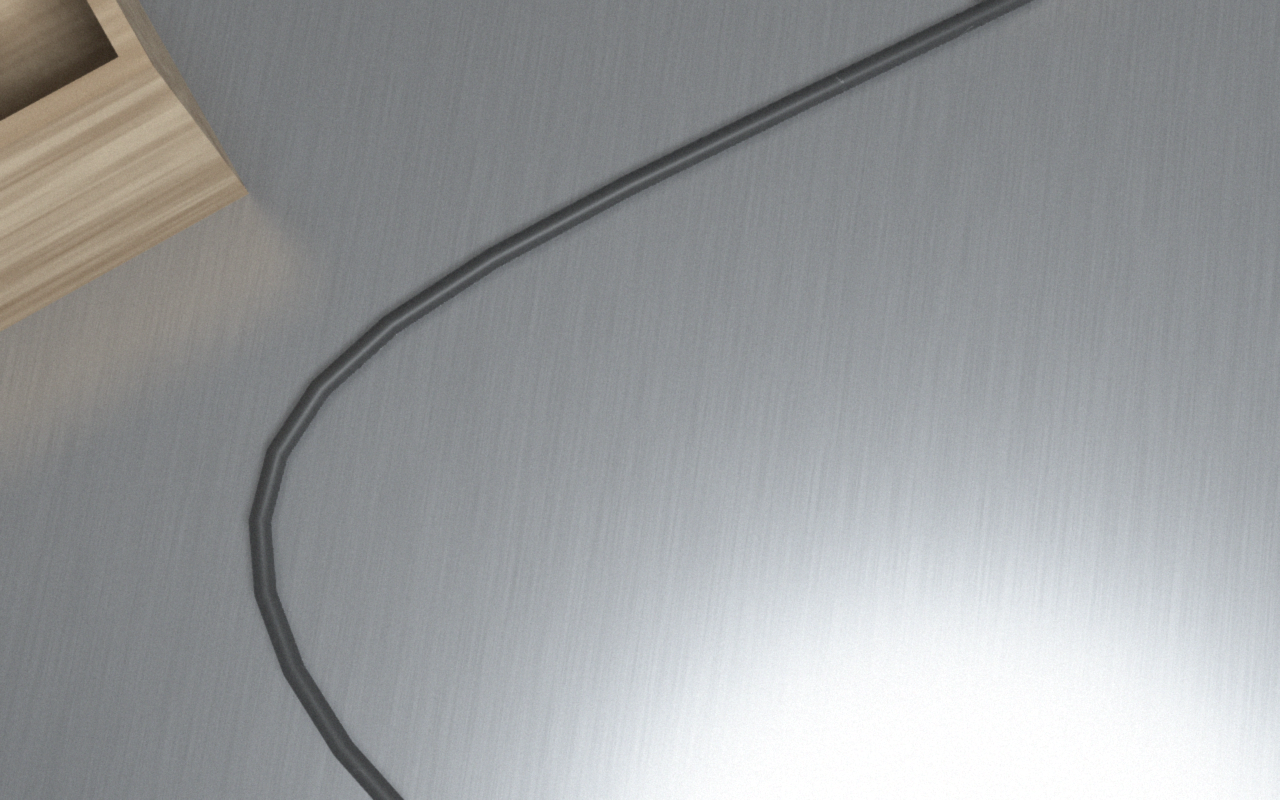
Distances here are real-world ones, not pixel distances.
the spot at (662,586) → the spot at (12,199) length: 17.2 cm
the spot at (73,38) depth estimate: 44.5 cm
distance between the spot at (1195,558) and the spot at (73,38): 30.8 cm
the spot at (662,586) range from camera: 42.3 cm
range to the spot at (500,259): 43.3 cm
the spot at (844,645) ↔ the spot at (500,259) distance: 12.6 cm
